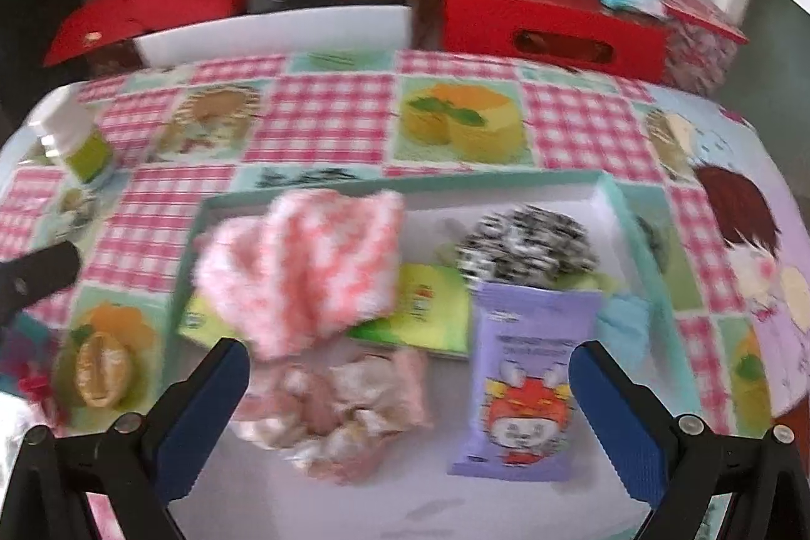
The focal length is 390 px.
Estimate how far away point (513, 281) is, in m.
0.176
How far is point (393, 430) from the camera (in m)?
0.159
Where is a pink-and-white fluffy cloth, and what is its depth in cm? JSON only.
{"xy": [292, 277], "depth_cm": 17.5}
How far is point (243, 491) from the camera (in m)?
0.155
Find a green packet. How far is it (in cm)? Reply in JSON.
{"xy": [431, 317], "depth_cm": 18.5}
